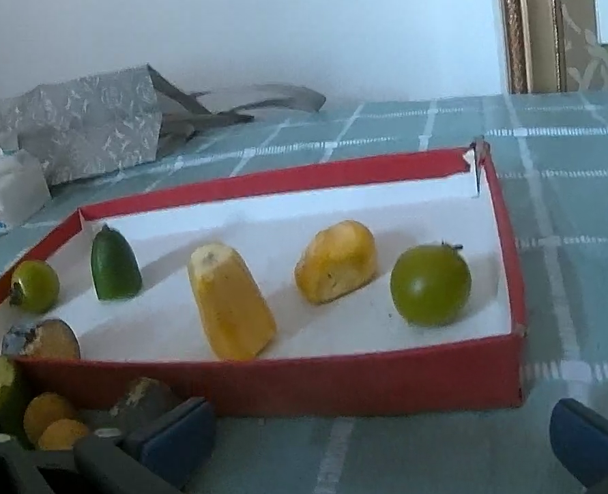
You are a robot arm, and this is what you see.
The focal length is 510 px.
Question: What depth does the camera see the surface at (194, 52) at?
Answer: In camera coordinates, the surface at (194, 52) has a depth of 83.7 cm.

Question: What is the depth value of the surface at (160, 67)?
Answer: Along the camera's viewing axis, the surface at (160, 67) is 86.5 cm out.

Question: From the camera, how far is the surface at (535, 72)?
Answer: The estimated depth of the surface at (535, 72) from the camera is 61.2 cm.

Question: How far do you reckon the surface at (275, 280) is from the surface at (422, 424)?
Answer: The estimated distance from the surface at (422, 424) to the surface at (275, 280) is 13.6 cm.

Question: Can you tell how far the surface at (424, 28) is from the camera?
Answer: The surface at (424, 28) sits 72.1 cm from the camera.

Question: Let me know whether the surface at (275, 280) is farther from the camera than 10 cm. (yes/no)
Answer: yes

